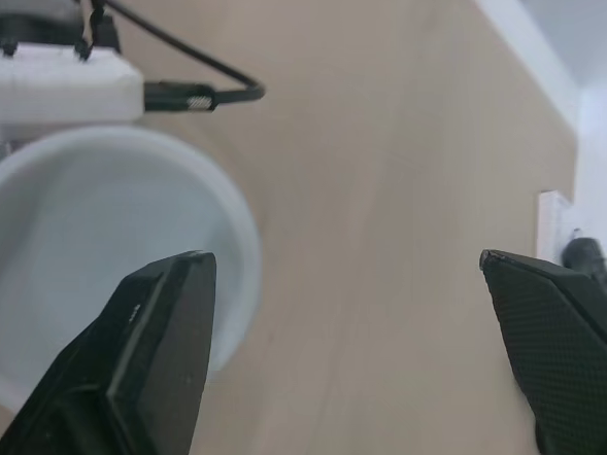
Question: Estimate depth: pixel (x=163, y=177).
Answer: 0.097 m or so.

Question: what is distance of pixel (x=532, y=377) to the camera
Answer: Looks like 0.079 m.

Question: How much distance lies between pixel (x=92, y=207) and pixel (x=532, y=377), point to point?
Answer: Straight line: 0.105 m.

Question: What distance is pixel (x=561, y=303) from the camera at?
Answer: Somewhere near 0.069 m.

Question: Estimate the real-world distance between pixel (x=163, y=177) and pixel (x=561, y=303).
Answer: Just about 0.088 m.

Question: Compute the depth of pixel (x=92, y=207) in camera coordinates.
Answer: Maybe 0.097 m.

